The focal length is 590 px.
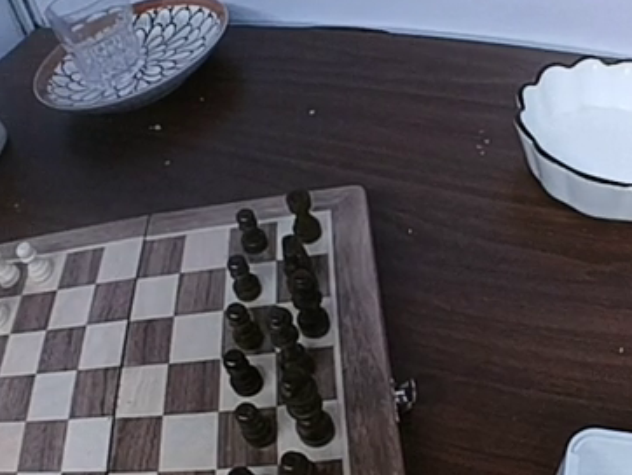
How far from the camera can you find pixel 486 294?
0.328 meters

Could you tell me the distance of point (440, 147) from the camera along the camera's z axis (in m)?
0.417

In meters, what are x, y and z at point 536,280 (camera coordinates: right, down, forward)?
(0.128, 0.025, 0.326)

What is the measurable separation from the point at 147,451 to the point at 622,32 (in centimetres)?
50.5

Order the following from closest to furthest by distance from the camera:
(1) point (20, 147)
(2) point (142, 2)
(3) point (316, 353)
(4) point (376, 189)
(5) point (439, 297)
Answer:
1. (3) point (316, 353)
2. (5) point (439, 297)
3. (4) point (376, 189)
4. (1) point (20, 147)
5. (2) point (142, 2)

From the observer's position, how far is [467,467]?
26.3cm

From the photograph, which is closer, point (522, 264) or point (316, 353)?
point (316, 353)

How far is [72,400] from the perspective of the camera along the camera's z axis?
0.301 metres

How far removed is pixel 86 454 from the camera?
0.276m

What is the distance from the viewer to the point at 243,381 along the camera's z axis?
0.921 ft

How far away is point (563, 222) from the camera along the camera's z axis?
1.154 feet

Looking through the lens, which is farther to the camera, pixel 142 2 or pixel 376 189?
pixel 142 2

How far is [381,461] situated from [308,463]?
0.044 m

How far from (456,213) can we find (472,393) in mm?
128

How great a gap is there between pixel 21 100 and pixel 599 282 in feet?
1.966

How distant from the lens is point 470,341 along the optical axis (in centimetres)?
31.0

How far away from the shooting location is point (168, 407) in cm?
28.8

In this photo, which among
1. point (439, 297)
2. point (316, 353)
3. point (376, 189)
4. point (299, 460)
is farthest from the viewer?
point (376, 189)

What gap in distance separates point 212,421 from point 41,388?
0.366 feet

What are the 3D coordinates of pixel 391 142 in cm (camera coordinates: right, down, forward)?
(5.6, -7.0, 43.0)

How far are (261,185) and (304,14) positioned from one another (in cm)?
27.0

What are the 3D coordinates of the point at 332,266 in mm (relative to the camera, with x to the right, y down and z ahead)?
(9, 16, 331)

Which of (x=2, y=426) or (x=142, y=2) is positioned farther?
(x=142, y=2)
